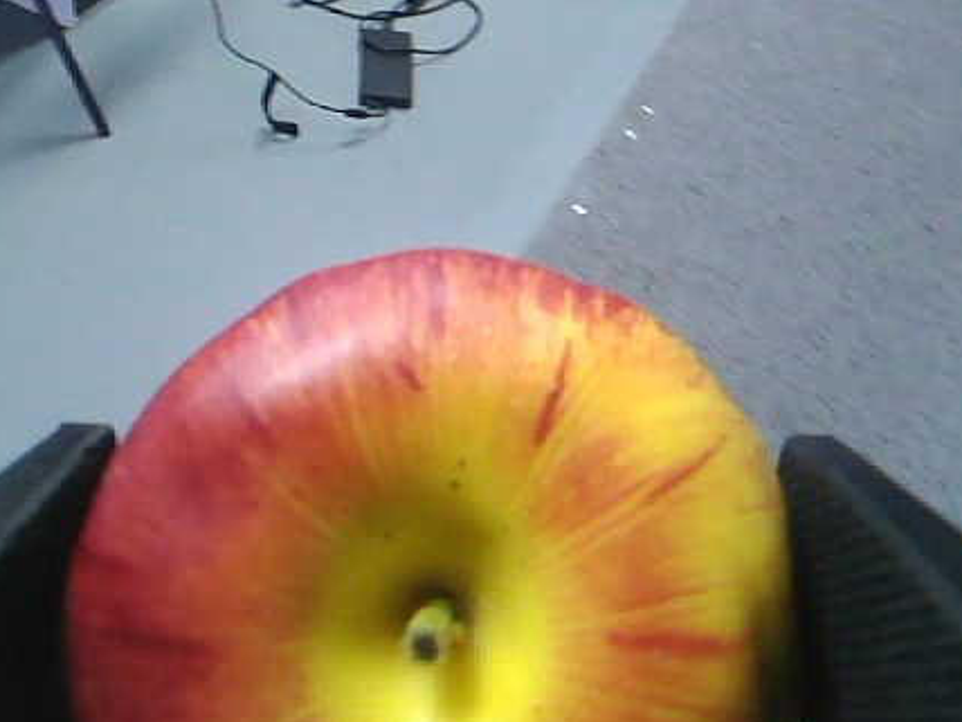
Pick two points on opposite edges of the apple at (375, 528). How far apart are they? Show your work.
Physical size: about 6.4 cm
Opposite edges: (84, 528), (785, 528)
Apparent size = 785 - 84 = 701 px
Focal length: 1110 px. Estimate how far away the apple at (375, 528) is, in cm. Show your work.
Distance from the camera = focal length * physical size / apparent size = 1110 * 6.4 / 701 = 10.1 cm
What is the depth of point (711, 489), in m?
0.10
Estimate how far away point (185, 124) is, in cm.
195.8
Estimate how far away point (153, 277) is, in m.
1.72
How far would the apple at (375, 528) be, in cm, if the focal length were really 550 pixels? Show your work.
Distance from the camera = focal length * physical size / apparent size = 550 * 6.4 / 701 = 5.0 cm
